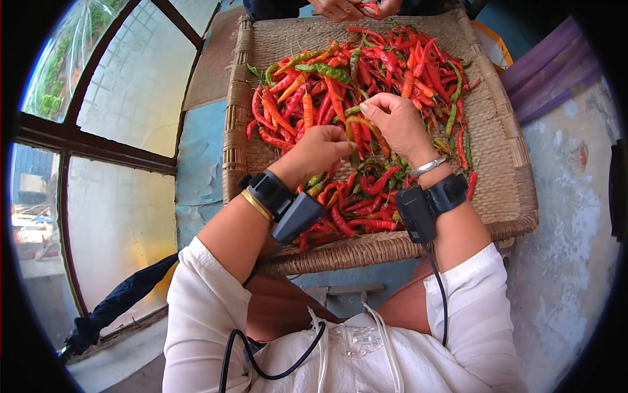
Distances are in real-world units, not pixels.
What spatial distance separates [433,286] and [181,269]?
33.9cm

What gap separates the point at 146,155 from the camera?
58.5 centimetres

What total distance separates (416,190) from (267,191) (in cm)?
17.2

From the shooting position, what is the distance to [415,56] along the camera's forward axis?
1.009 ft

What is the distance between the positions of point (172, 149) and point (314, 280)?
861 millimetres

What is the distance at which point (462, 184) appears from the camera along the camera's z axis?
0.198m

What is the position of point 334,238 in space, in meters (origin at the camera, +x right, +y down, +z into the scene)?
(0.028, 0.087, 0.361)

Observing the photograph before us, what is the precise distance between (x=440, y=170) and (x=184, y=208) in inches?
36.00

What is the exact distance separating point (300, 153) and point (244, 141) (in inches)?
5.25

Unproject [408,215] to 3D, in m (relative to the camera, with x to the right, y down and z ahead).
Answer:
(0.101, 0.027, 0.210)

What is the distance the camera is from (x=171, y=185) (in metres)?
0.739

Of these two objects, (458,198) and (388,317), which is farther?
(388,317)

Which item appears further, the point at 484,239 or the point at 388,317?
the point at 388,317

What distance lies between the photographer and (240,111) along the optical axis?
328 millimetres

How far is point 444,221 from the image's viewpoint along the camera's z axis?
20.8cm

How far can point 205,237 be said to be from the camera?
0.208 metres

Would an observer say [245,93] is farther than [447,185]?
Yes

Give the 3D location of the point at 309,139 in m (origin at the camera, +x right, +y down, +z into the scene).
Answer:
(-0.012, -0.067, 0.256)

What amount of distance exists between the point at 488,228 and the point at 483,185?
13.9 centimetres

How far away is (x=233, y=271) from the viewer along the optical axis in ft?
0.736

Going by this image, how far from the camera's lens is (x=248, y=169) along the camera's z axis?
1.058 ft
